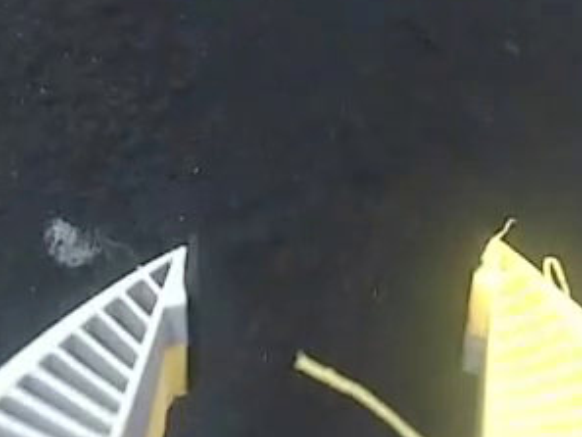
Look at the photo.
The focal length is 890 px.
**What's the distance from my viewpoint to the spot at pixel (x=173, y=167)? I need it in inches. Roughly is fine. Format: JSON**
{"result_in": 9}

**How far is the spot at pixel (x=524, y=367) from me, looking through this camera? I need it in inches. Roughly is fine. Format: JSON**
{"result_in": 4}

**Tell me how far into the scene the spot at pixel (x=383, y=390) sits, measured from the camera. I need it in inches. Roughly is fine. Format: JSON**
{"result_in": 8}

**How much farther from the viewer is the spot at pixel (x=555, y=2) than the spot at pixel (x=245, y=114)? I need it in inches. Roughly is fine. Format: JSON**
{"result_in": 2}

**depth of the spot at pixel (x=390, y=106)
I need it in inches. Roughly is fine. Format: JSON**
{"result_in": 10}

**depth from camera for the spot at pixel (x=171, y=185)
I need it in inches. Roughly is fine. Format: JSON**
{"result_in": 9}

